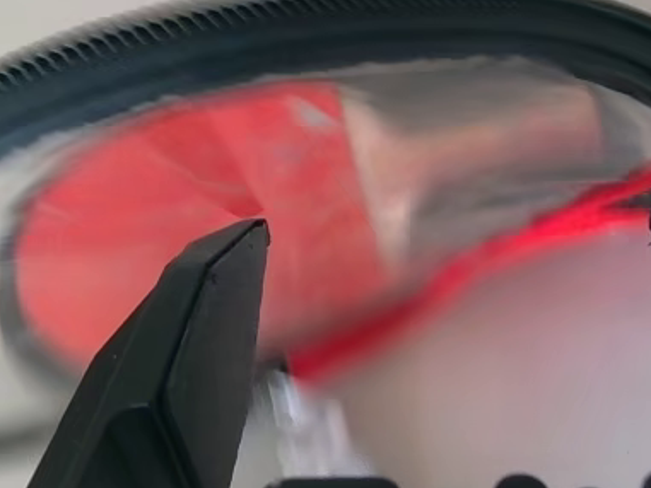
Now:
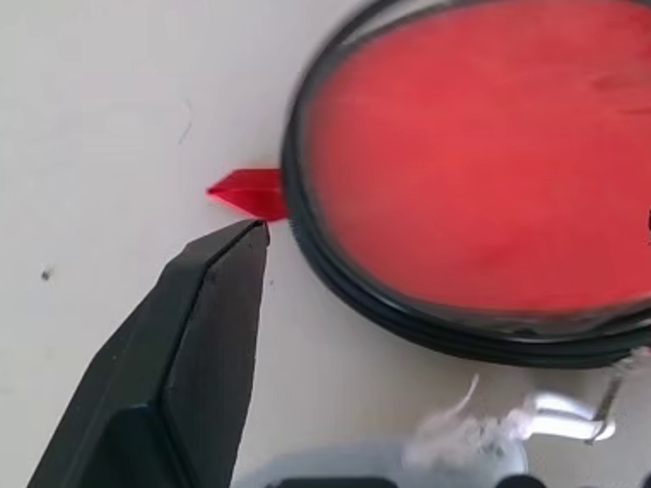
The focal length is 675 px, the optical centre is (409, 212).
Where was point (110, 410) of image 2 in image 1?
on the gripper
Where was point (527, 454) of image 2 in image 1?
out of view
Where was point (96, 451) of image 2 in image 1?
on the gripper
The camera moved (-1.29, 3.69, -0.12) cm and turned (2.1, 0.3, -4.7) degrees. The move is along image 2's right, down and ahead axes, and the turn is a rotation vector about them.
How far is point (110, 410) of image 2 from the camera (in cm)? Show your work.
In image 1: it moves with the camera, so can't triangulate
Depth: about 7.5 cm
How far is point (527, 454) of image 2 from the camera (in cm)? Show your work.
In image 1: out of view, so can't triangulate
Depth: about 20.9 cm
